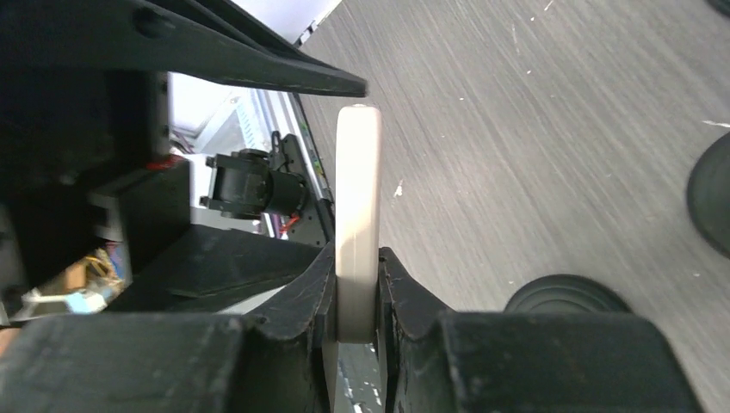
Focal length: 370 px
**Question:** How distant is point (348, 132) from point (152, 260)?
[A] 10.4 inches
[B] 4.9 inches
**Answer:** B

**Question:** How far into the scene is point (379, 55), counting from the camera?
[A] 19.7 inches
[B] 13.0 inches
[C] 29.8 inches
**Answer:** A

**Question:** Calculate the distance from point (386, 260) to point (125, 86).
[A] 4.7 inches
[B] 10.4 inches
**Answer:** A

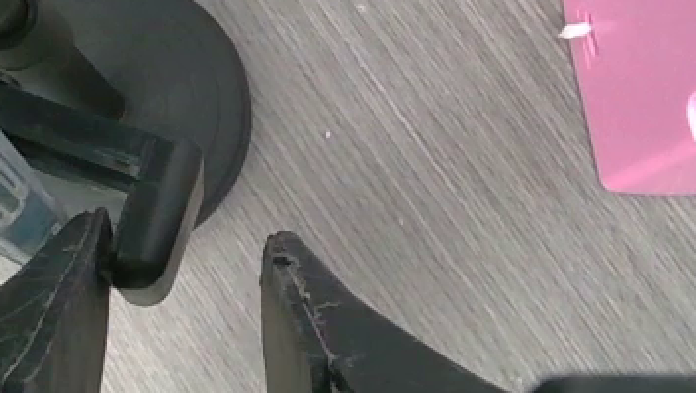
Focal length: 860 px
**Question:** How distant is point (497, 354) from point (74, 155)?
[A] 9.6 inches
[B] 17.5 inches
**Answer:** A

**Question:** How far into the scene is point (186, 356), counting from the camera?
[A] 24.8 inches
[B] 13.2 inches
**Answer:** B

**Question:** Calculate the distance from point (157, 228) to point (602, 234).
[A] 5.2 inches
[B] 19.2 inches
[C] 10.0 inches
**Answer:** C

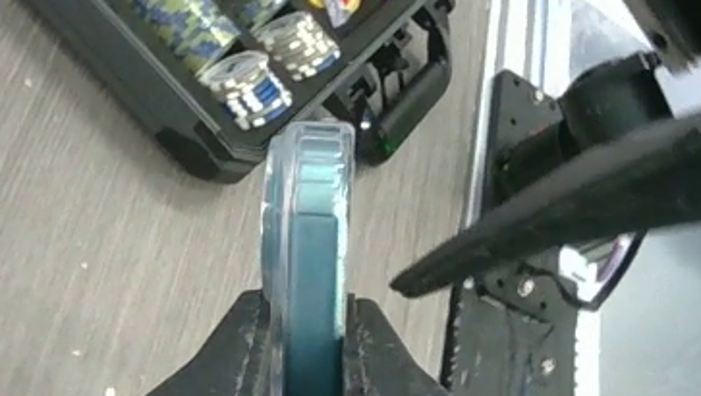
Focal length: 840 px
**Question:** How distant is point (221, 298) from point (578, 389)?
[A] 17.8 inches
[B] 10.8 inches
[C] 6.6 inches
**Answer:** B

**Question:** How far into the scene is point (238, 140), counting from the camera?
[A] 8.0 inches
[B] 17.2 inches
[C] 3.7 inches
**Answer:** B

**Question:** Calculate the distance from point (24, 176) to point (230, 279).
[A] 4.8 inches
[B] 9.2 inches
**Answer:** A

